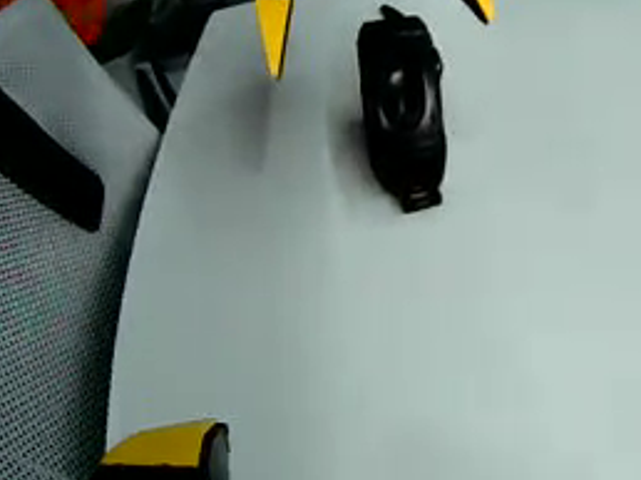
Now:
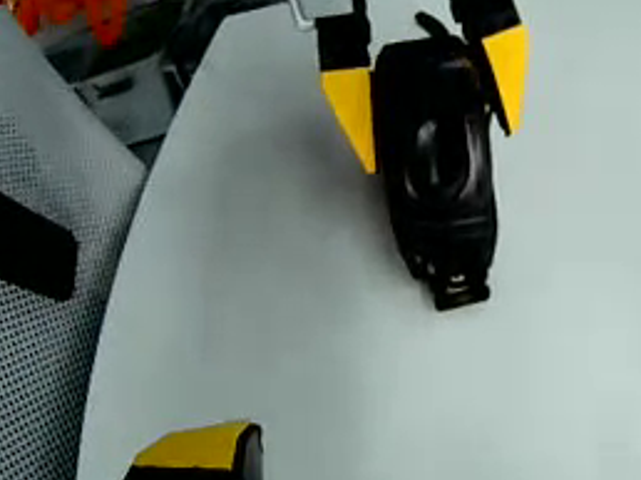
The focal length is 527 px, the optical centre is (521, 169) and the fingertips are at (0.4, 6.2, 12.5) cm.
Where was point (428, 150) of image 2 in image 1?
[397, 89]
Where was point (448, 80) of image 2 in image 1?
[410, 42]
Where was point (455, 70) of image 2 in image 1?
[415, 37]
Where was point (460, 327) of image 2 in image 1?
[420, 225]
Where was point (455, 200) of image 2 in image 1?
[416, 127]
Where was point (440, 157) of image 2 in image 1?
[406, 95]
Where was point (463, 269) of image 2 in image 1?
[422, 180]
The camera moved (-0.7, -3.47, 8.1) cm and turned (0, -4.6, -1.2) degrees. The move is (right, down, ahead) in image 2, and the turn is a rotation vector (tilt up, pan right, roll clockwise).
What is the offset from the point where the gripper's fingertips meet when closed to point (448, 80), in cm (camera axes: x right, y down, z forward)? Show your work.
In image 1: (410, 42)
Lens distortion: too large to triangulate
Depth ≈ 20.2 cm
Right of the camera = (x - centre x) * depth / focal length = (448 - 521) * 20.2 / 527 = -2.8 cm
Down from the camera = (y - centre y) * depth / focal length = (80 - 169) * 20.2 / 527 = -3.4 cm
From the fingertips = (right, down, depth) - fingertips = (-2.8, -3.4, 20.2) - (0.4, 6.2, 12.5) = (-3.2, -9.6, 7.7) cm
Between the fingers? no
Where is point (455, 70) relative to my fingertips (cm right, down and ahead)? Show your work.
In image 1: (415, 37)
Lens distortion: too large to triangulate
Depth ≈ 20.3 cm
Right of the camera = (x - centre x) * depth / focal length = (455 - 521) * 20.3 / 527 = -2.5 cm
Down from the camera = (y - centre y) * depth / focal length = (70 - 169) * 20.3 / 527 = -3.8 cm
From the fingertips = (right, down, depth) - fingertips = (-2.5, -3.8, 20.3) - (0.4, 6.2, 12.5) = (-2.9, -10.0, 7.8) cm
Between the fingers? no
